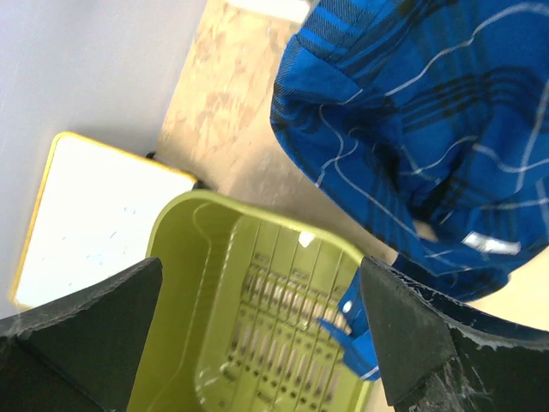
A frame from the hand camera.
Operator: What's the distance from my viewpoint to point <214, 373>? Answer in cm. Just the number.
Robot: 52.6
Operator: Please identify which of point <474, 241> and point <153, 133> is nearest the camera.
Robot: point <474, 241>
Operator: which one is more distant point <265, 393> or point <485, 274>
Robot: point <265, 393>
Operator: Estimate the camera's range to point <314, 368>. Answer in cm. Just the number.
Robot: 46.3
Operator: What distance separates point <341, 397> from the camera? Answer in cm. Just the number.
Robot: 44.8
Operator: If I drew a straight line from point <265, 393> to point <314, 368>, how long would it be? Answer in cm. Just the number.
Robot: 9.1
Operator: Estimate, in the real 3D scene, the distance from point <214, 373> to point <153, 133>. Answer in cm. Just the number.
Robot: 42.5
